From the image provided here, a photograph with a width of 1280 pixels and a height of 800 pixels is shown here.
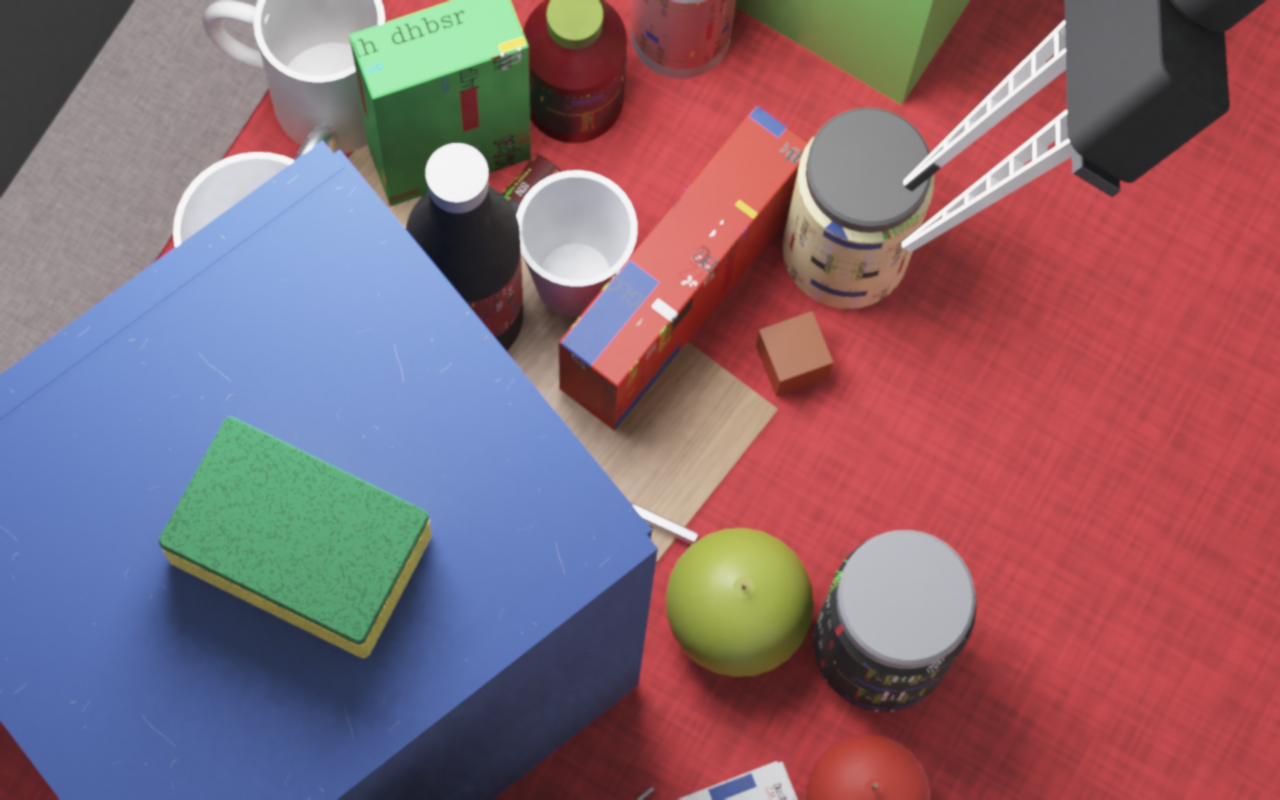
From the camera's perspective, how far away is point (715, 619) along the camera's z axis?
5.162 ft

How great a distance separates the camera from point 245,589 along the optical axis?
127.1 centimetres

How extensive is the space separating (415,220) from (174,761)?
0.365m

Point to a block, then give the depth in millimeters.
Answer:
(794, 354), 1653 millimeters

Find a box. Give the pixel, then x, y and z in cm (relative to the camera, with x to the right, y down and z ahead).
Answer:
(681,269), at (2.2, -7.0, 160.0)

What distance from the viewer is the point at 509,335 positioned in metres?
1.657

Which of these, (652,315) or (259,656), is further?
(652,315)

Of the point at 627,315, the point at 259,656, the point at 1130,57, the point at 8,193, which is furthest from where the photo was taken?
the point at 8,193

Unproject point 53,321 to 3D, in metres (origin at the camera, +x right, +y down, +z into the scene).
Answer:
(-0.453, -0.061, 2.308)

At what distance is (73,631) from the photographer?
1.296 m

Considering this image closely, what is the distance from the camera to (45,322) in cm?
230.8

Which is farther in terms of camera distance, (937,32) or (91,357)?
(937,32)

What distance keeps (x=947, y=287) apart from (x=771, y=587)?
0.755ft

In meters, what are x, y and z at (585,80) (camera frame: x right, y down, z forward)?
(-0.030, -0.175, 1.634)

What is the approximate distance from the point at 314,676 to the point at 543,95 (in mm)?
475

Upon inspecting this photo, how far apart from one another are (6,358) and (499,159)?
2.422 feet

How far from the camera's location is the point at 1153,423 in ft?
5.513

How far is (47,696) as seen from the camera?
1288mm

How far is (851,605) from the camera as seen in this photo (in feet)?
4.974
